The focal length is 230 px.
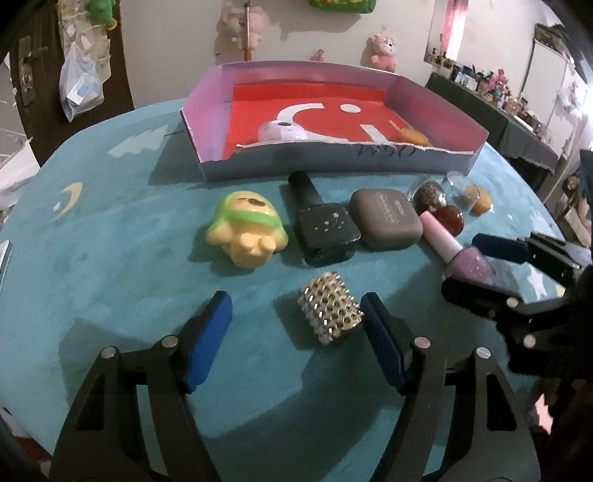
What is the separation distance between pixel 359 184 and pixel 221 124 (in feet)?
0.600

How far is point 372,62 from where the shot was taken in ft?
3.029

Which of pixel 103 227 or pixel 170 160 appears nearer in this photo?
pixel 103 227

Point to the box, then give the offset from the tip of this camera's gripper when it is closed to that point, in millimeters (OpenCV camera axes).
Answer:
[437,159], offset (148, -114, 62)

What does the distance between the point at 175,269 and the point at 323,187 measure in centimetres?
13.0

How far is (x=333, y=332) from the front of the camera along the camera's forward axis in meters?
0.096

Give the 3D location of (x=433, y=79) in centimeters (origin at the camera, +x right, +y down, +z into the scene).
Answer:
(89.9, -101.8, 101.2)

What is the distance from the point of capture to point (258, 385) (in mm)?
94

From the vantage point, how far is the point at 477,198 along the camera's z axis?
0.491 feet

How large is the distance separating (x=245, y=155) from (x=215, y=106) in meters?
0.145

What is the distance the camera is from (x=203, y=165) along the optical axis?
0.160m

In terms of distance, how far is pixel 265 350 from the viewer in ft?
0.348

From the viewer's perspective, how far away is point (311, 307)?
104mm

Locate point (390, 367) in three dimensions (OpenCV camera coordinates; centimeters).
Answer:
(3.5, 4.8, 6.9)

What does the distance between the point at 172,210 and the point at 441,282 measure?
0.208 m

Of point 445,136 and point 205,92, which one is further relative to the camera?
point 445,136

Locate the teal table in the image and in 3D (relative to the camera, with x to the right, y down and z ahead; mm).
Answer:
(111,260), at (-135, 17, 129)

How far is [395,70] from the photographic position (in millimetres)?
1024

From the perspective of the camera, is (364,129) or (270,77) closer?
(364,129)
